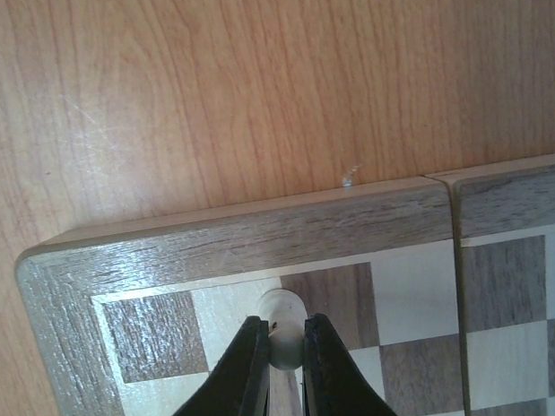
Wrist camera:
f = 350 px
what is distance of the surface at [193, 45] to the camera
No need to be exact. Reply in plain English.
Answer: I'd estimate 125 mm.
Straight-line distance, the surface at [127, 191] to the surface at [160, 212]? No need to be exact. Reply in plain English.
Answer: Roughly 15 mm in a straight line.
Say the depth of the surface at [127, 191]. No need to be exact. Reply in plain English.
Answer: Roughly 135 mm from the viewpoint.
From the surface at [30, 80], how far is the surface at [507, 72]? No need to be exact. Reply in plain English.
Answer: The distance is about 174 mm.
